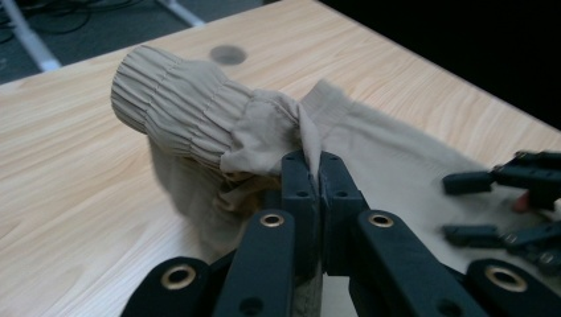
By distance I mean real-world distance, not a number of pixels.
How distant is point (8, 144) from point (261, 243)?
314 millimetres

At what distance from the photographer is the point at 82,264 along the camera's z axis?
0.673 ft

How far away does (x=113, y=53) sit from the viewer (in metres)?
0.362

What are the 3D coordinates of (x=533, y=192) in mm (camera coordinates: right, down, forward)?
(220, 29, 247)

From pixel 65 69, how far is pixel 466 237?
1.469ft

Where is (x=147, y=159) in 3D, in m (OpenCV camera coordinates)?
(-0.125, 0.000, 0.269)

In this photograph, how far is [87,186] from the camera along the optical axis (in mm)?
243

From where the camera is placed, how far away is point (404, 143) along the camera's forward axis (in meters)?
0.311

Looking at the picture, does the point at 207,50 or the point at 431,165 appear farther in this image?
the point at 207,50

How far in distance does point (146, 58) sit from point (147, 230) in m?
0.148

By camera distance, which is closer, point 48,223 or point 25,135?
point 48,223

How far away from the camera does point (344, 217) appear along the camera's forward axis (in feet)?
0.261

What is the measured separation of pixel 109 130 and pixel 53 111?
64 millimetres

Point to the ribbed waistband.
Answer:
(172,112)

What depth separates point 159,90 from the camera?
0.405ft

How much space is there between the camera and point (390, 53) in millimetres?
456

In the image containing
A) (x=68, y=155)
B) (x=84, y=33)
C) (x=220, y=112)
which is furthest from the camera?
(x=84, y=33)

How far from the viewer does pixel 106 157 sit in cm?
26.5
